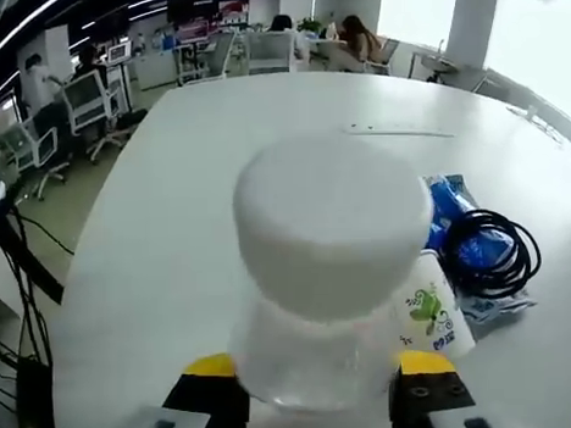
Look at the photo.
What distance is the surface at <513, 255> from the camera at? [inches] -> The depth is 6.7 inches.
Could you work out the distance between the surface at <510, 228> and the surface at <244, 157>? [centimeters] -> I get 36.9 centimeters.
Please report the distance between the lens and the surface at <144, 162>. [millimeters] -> It's 408 millimeters away.
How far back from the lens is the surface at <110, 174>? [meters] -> 0.392 meters from the camera.
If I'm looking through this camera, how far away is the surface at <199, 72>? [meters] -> That's 2.183 meters.
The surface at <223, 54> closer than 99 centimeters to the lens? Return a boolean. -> false
